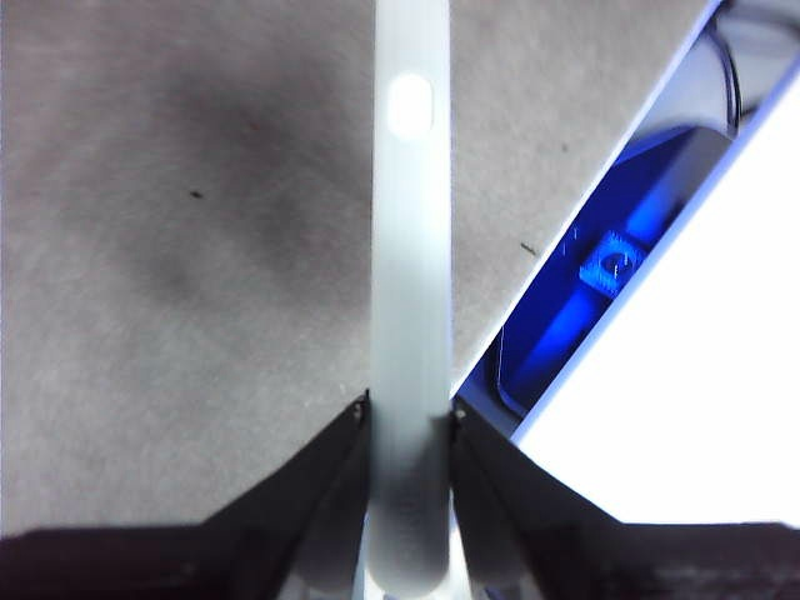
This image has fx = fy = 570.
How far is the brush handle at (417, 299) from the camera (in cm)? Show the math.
Physical size ≈ 1.6 cm
Opposite edges: (372, 299), (450, 300)
Apparent size = √((450 - 372)² + (300 - 299)²) = 78 px
Depth = focal length · physical size / apparent size = 570 · 1.6 / 78 = 11.7 cm
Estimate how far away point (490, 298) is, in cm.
26.2
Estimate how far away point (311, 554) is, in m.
0.083
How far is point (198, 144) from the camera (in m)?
0.269
